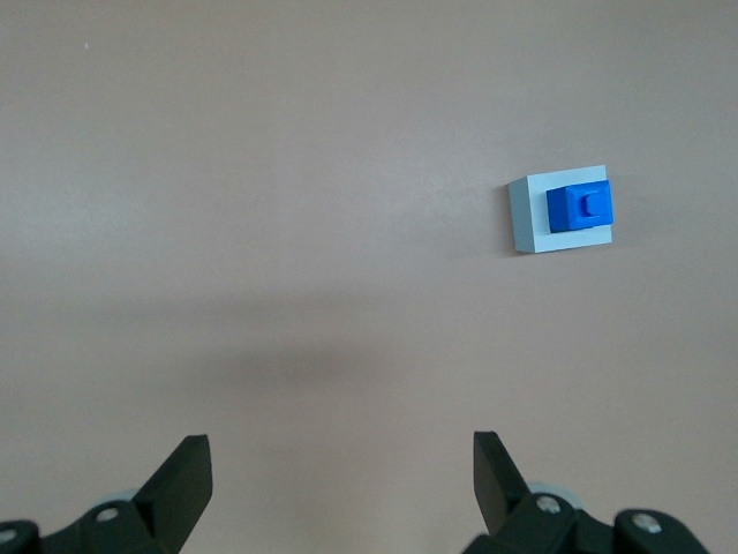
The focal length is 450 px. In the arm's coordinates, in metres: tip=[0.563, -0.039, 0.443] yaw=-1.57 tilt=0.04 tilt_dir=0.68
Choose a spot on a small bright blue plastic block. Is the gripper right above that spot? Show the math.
Small bright blue plastic block: at (578, 207)
Spot straight below the gripper: (378, 285)
Error right in the picture ≈ 0.211 m
Error up in the picture ≈ 0.092 m
Picture right, in the arm's axes = (cos(yaw), sin(yaw)) = (cos(-1.57), sin(-1.57)) = (0.001, -1.000)
Picture up, in the arm's axes = (-sin(yaw), cos(yaw)) = (1.000, 0.001)
Move = error right × picture right + error up × picture up = 0.211 × (0.001, -1.000) + 0.092 × (1.000, 0.001) = (0.092, -0.211) m
Target = tip + move = (0.563, -0.039) + (0.092, -0.211) = (0.655, -0.250) m
Distance to move = √(0.092² + (-0.211)²) = 0.230 m
Lined up (within 0.02 m)? 0.230 ≥ 0.02, so no
